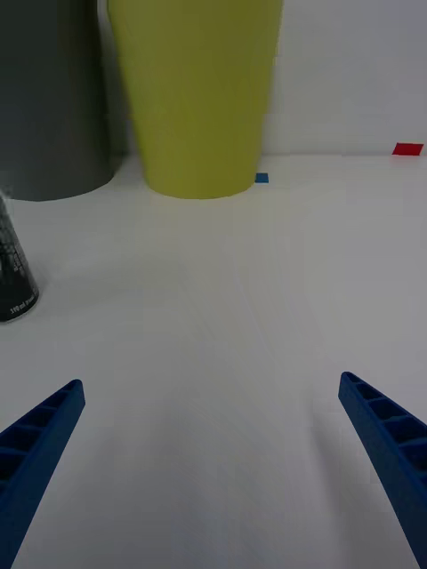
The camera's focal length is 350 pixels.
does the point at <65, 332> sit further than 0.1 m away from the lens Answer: yes
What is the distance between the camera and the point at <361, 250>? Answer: 34.0 cm
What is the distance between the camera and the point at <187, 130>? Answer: 38.4 cm
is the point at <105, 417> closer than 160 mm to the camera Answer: no
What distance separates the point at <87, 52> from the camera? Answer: 38.8 cm
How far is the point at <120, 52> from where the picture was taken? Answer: 37.4 cm
